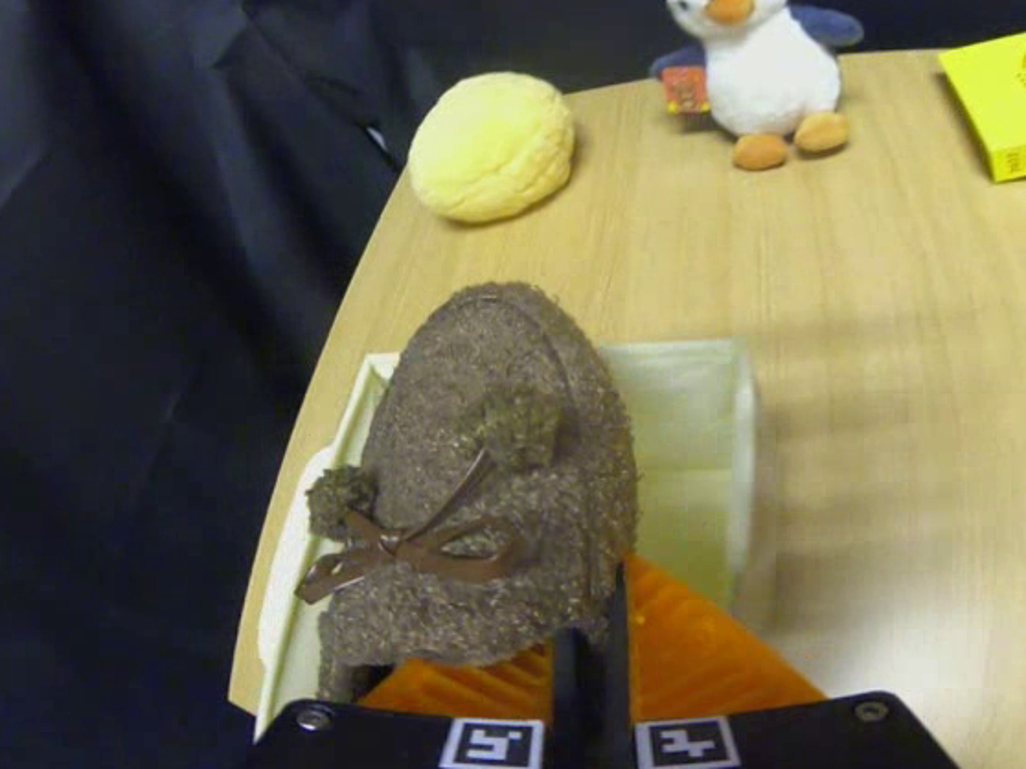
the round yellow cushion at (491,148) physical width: 0.15 meters
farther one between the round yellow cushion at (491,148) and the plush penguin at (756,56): the round yellow cushion
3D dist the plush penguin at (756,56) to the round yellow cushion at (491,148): 0.24 meters
